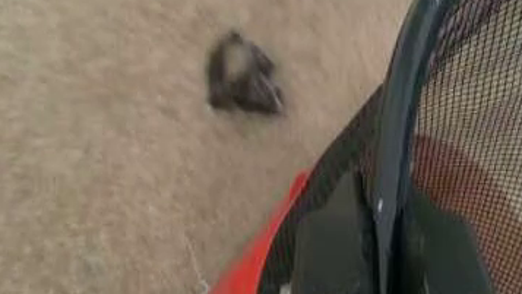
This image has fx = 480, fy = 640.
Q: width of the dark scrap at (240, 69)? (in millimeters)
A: Around 59 mm.
